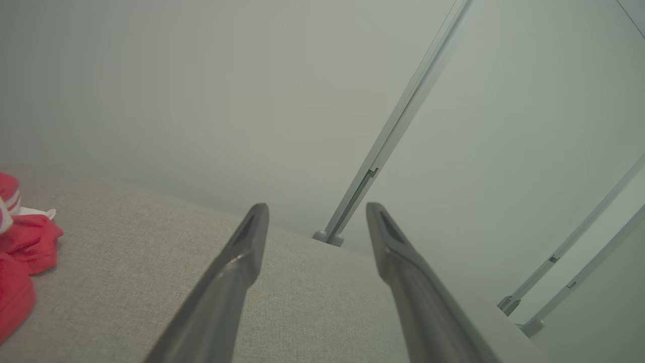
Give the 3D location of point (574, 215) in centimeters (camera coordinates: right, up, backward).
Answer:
(105.2, -10.0, -100.4)

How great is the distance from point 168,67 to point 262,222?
640 mm

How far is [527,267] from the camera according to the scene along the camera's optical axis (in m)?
1.102

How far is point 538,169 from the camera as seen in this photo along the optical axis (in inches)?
34.28

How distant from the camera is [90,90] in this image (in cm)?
54.3

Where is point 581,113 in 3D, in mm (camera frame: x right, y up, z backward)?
(868, 264, -799)

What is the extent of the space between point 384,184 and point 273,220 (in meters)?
0.373

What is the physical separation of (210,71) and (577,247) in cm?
154.8

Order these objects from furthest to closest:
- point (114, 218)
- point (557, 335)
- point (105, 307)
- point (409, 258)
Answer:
point (557, 335) > point (114, 218) > point (105, 307) > point (409, 258)

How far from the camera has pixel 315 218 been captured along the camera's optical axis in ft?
2.648

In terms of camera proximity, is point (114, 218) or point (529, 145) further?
point (529, 145)

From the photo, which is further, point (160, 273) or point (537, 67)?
point (537, 67)

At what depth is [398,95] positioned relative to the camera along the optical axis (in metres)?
0.681

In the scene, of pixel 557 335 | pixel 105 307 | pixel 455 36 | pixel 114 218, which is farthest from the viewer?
pixel 557 335

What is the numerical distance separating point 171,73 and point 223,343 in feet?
2.211

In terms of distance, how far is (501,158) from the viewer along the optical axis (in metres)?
0.828

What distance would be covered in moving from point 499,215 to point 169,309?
1.083 meters

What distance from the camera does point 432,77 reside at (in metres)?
0.681

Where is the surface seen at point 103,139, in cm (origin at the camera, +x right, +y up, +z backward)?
(-54.9, 13.0, -59.2)

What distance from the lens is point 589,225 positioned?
1016 mm

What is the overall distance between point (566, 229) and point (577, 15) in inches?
32.68

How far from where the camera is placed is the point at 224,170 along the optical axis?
0.684 meters
